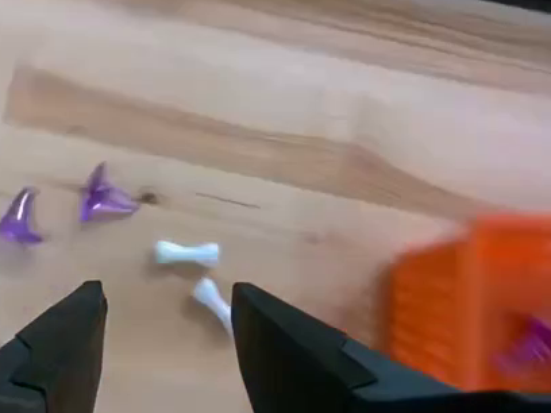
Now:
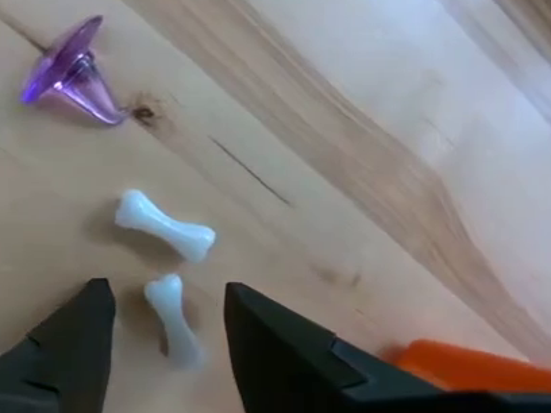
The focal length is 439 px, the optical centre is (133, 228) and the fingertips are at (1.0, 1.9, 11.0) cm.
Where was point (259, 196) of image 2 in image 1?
[237, 211]
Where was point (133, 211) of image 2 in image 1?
[163, 252]
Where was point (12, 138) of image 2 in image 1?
[84, 242]
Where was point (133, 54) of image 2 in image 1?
[129, 170]
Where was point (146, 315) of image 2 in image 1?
[200, 309]
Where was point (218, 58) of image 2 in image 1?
[176, 149]
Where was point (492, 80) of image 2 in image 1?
[366, 73]
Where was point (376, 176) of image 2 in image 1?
[308, 164]
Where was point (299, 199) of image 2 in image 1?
[264, 201]
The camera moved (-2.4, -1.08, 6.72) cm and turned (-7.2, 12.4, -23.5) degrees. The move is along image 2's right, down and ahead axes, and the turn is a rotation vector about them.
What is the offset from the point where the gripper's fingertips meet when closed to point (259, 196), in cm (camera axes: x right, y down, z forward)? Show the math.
In image 1: (237, 211)
Lens distortion: small
Without the rotation = (237, 211) rotated by (7.2, -12.4, 23.5) degrees = (152, 181)
Parallax in x = 152 - 259 = -107 px
Pixels from centre = 152 - 133 = 19 px
Depth = (focal length × move right - pixels from centre × move ahead) / parallax = (439 × (-2.4) - 19 × 6.72) / (-107) = (-1053.6 - 127.68) / (-107) = -1181.28 / (-107) = 11.0 cm
Right of the camera = (x - centre x) × depth / focal length = (259 - 133) × 11.0 / 439 = 3.2 cm
Down from the camera = (y - centre y) × depth / focal length = (196 - 228) × 11.0 / 439 = -0.8 cm
From the fingertips = (right, down, depth) - fingertips = (3.2, -0.8, 11.0) - (1.0, 1.9, 11.0) = (2.2, -2.7, 0.0) cm
Between the fingers? no
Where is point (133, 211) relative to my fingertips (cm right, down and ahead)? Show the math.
In image 1: (163, 252)
Lens distortion: small
Without the rotation = (163, 252) rotated by (7.2, -12.4, 23.5) degrees = (69, 189)
Parallax in x = 69 - 133 = -64 px
Pixels from centre = 69 - 133 = -64 px
Depth = (focal length × move right - pixels from centre × move ahead) / parallax = (439 × (-2.4) - (-64) × 6.72) / (-64) = (-1053.6 - (-430.08)) / (-64) = -623.52 / (-64) = 9.7 cm
Right of the camera = (x - centre x) × depth / focal length = (133 - 133) × 9.7 / 439 = 0.0 cm
Down from the camera = (y - centre y) × depth / focal length = (211 - 228) × 9.7 / 439 = -0.4 cm
From the fingertips = (right, down, depth) - fingertips = (0.0, -0.4, 9.7) - (1.0, 1.9, 11.0) = (-1.0, -2.3, -1.3) cm
Between the fingers? no
